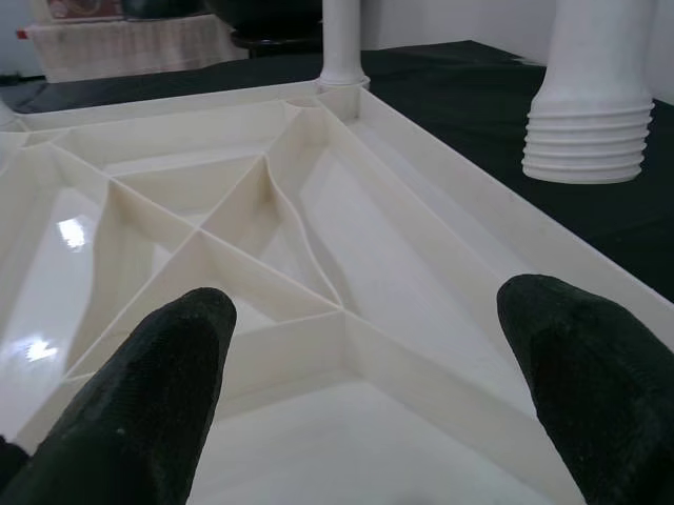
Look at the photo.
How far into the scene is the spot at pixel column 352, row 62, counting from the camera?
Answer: 12.9 inches.
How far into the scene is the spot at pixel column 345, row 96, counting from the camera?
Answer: 13.0 inches.
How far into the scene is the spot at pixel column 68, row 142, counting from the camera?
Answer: 11.0 inches.
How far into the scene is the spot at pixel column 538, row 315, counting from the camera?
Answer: 3.3 inches.
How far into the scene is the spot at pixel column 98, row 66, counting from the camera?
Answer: 30.1 inches.
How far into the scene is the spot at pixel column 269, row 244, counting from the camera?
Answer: 8.5 inches.
